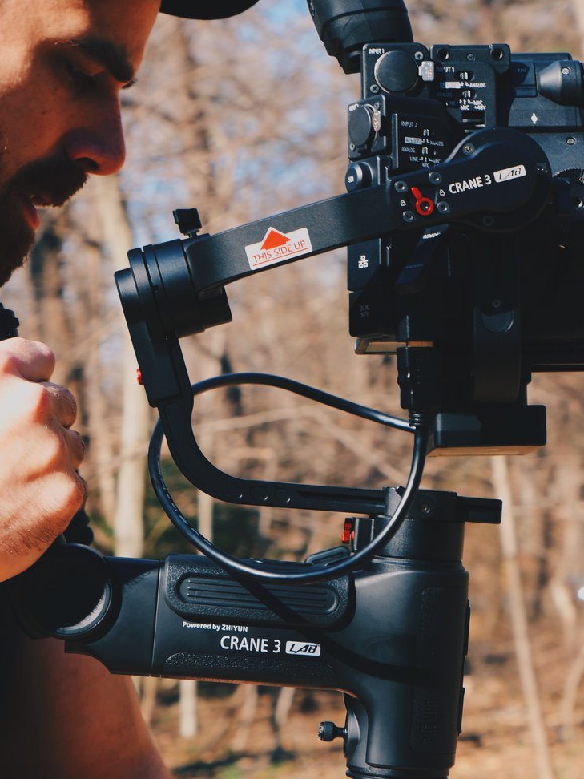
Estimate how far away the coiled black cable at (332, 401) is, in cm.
133.8
